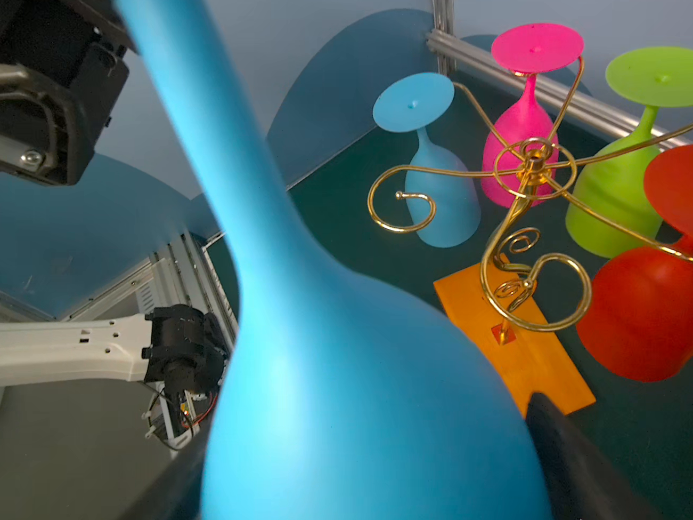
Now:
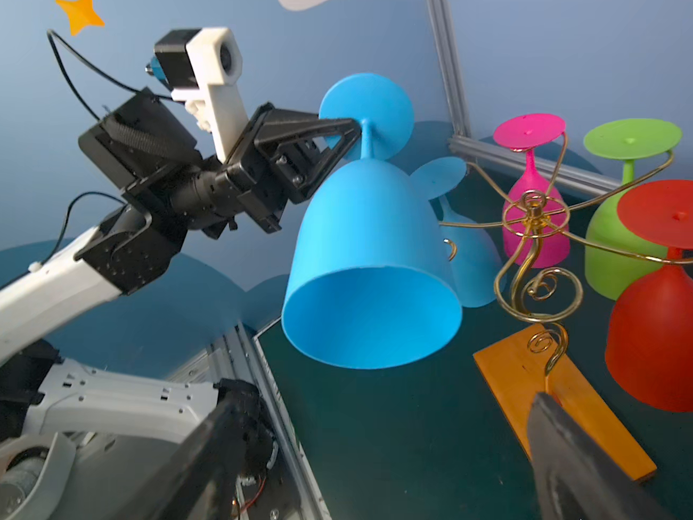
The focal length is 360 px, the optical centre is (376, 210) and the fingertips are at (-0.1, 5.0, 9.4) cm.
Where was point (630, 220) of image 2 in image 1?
[655, 193]
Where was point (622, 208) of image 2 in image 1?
[646, 177]
